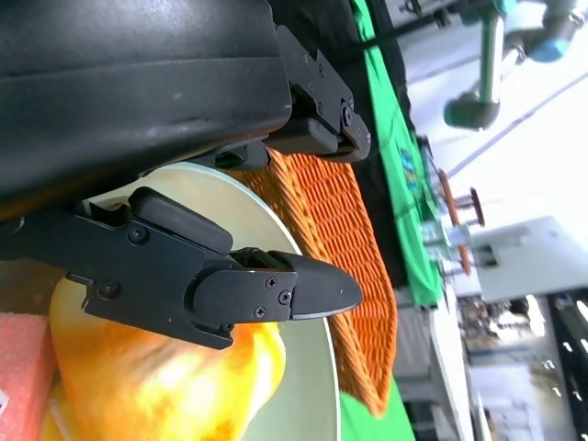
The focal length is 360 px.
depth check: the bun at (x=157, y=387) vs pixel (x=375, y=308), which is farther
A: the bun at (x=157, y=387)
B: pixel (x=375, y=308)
B
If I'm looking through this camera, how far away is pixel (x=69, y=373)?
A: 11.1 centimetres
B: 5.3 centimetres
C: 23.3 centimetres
A
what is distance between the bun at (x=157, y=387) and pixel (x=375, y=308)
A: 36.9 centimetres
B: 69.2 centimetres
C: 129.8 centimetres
A
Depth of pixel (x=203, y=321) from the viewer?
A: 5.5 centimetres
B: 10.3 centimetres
B
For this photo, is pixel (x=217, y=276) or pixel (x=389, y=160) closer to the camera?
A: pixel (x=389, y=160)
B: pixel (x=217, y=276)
B
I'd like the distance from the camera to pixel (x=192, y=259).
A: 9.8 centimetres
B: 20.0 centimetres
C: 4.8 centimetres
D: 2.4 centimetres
A
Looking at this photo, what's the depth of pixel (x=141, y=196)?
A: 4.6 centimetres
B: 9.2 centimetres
B
